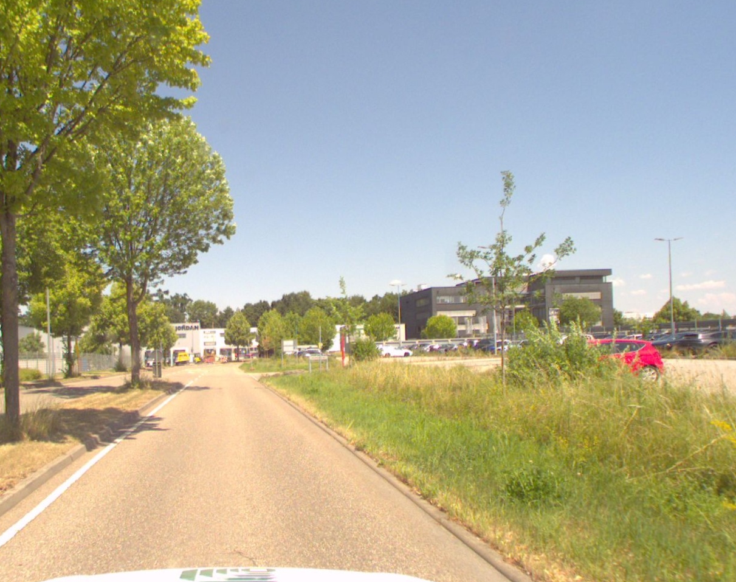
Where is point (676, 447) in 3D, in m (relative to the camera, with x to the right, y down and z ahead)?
(2.85, 1.52, 6.51)

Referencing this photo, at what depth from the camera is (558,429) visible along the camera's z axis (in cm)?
859

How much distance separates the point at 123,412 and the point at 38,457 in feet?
19.9

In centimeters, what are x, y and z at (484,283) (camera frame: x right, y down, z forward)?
(228, -12, 1363)

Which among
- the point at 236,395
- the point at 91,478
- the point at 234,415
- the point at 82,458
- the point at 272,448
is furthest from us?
the point at 236,395

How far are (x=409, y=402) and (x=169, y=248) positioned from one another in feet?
43.9

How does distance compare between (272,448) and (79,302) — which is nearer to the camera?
(272,448)

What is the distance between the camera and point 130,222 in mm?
18642

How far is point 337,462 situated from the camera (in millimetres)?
7824

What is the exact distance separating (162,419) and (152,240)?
8.59m

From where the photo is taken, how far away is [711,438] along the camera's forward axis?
6025 millimetres

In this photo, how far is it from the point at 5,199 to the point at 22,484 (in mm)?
4807

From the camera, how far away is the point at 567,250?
13.2 m

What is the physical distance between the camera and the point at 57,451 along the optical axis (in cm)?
727

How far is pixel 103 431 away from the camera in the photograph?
9505 millimetres

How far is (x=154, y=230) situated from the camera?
773 inches

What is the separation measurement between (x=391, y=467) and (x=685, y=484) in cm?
283

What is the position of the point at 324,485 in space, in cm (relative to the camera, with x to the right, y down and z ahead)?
(-51, 215, 656)

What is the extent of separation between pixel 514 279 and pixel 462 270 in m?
1.02

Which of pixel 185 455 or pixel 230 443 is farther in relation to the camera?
pixel 230 443

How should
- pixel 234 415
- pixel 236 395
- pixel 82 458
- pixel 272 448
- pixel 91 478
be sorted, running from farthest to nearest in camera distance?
pixel 236 395 → pixel 234 415 → pixel 272 448 → pixel 82 458 → pixel 91 478

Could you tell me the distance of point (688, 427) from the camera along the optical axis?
6498mm
